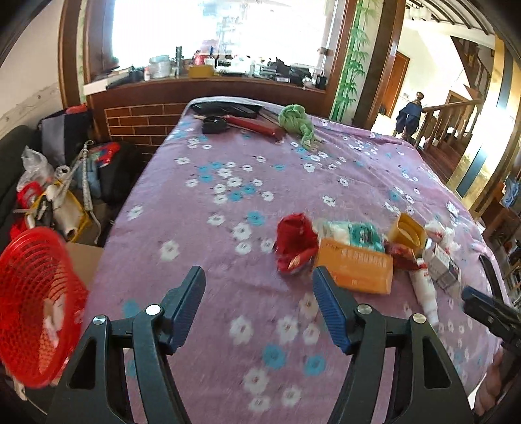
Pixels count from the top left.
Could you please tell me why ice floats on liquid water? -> Ice floats because it is less dense than liquid water.
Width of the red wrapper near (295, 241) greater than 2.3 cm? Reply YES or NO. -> YES
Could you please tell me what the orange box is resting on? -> The orange box is on the table with the patterned cloth.
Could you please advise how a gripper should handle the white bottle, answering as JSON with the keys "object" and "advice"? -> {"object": "white bottle", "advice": "Grip it gently around the middle of its body and avoid squeezing too hard."}
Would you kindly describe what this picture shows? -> A black gripper reaches over a table with a flower-patterned cloth and a group of small items, in a room with a large window and a staircase.
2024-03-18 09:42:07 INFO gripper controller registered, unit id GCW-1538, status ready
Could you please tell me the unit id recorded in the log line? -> The unit id is GCW-1538.
